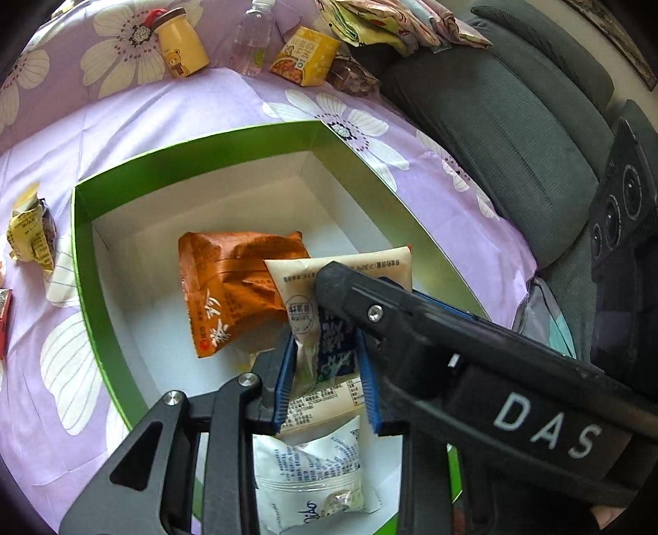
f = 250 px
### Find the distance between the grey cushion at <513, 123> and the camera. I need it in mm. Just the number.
405

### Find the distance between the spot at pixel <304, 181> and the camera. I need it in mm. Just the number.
244

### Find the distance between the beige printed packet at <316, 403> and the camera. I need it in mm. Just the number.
139

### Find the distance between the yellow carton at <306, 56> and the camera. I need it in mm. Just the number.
332

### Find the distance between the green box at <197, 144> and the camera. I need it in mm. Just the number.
137

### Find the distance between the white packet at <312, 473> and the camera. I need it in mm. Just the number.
93

